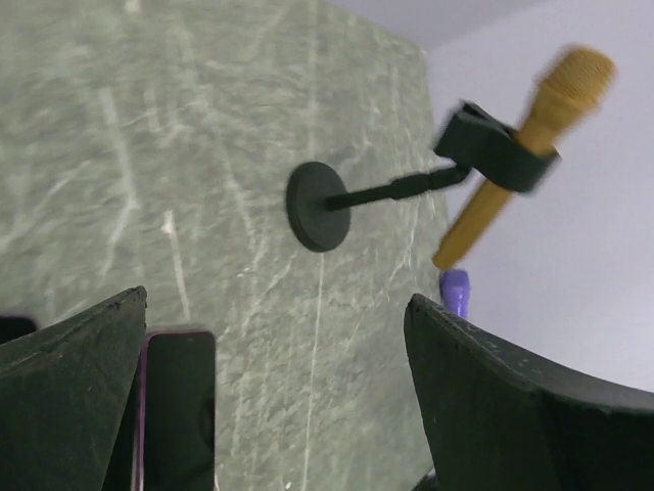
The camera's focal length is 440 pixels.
Input: Give me the depth of pixel (186, 198). (in meters) Tell me briefly.
Output: It's 0.396 m away.
Input: For the log: distance between pixel (99, 224) and pixel (491, 426) (meters)? Tell me briefly.
Output: I get 0.324 m.
Input: Pixel (193, 135) and pixel (99, 224): which is further from the camera? Tell me briefly.
Output: It would be pixel (193, 135).
Input: Report the depth difference of pixel (361, 321) with respect to pixel (491, 426). (in meters) Tell me briefly.
Output: That's about 0.506 m.
Input: Using depth, how far is pixel (223, 163) from pixel (193, 135) (meters)? Tell me briefly.
Output: roughly 0.040 m
